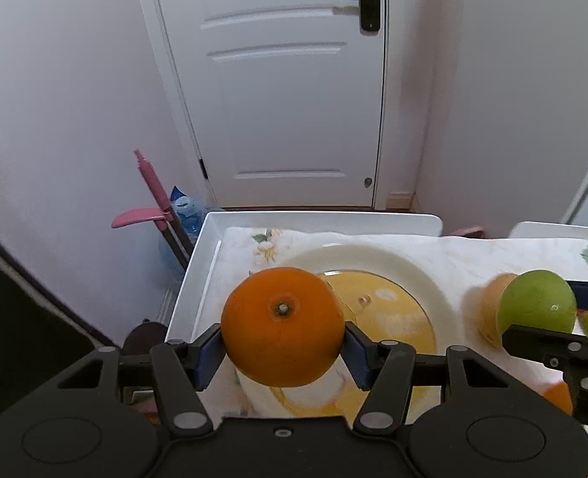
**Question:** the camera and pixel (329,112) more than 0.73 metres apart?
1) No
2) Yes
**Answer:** 2

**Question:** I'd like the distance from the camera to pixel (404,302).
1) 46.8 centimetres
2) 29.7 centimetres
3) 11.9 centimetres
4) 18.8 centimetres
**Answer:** 2

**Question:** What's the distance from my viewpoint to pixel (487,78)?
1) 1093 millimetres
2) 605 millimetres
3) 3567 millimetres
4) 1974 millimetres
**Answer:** 2

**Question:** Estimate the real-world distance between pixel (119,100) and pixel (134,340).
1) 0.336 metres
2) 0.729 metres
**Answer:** 2

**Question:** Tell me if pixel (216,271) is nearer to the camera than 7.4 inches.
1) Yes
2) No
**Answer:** 2

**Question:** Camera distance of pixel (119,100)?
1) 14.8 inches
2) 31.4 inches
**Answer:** 2

